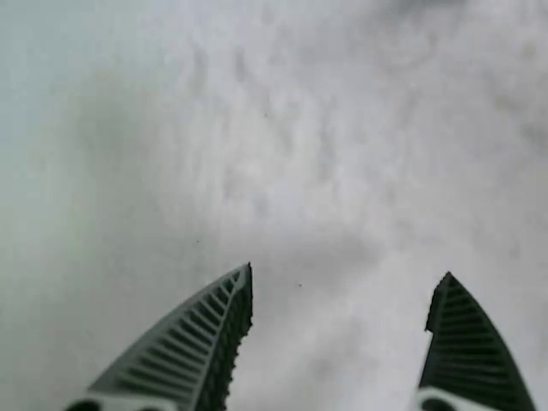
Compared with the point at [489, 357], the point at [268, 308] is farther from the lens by 6 cm.
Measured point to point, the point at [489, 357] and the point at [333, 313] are 6 cm apart.
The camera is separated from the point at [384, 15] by 15 cm.
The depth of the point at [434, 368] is 9 cm.
